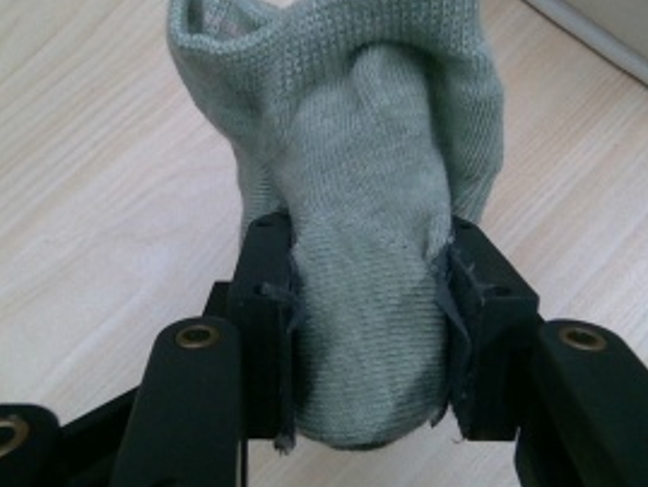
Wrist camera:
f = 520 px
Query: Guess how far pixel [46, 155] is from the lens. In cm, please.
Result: 22.8 centimeters.
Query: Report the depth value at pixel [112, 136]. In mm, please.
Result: 229 millimeters.
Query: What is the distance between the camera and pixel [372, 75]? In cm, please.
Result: 9.4 centimeters.
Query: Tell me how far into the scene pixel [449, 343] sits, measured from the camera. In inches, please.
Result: 3.5 inches.
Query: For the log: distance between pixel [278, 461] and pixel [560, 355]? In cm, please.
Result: 14.8 centimeters.
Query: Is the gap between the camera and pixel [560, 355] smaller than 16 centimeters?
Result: Yes.
